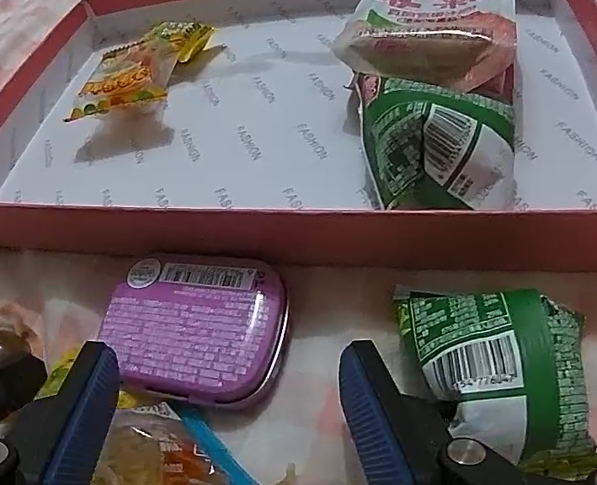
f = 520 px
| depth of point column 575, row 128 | 18 centimetres |
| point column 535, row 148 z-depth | 18 centimetres |
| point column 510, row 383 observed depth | 11 centimetres |
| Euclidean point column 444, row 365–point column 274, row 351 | 5 centimetres |
